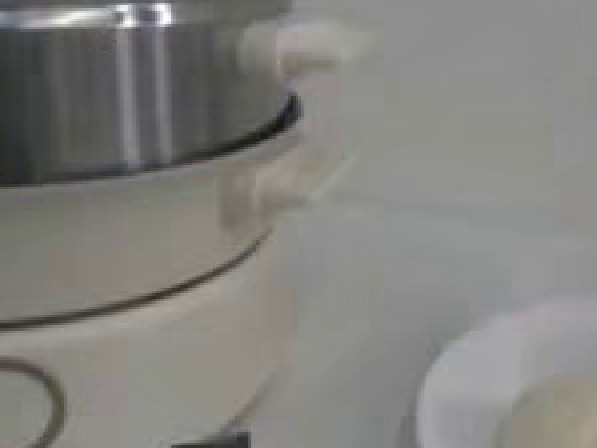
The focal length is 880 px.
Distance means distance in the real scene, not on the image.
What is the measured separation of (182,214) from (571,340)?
0.26 m

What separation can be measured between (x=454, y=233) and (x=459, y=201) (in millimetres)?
28

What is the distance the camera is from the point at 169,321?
39.0 cm

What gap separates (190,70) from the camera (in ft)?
1.19

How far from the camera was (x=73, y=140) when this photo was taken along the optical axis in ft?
1.11

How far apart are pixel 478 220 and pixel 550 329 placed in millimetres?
235

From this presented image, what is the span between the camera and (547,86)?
27.33 inches

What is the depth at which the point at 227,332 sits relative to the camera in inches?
16.68

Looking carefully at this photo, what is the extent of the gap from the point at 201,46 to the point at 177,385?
151mm

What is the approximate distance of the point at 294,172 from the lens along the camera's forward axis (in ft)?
1.34

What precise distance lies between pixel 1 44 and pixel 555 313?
0.35 m

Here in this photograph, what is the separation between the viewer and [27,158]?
0.33 meters

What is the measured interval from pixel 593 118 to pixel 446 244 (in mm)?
156

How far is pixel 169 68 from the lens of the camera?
354 millimetres

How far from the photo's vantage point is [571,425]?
0.41m

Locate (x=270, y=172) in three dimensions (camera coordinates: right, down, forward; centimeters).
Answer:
(-1.1, -2.3, 39.8)

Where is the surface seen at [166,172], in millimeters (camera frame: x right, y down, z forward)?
(-51, -20, 357)

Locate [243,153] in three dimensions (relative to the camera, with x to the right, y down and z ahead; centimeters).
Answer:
(-2.2, -3.0, 38.2)
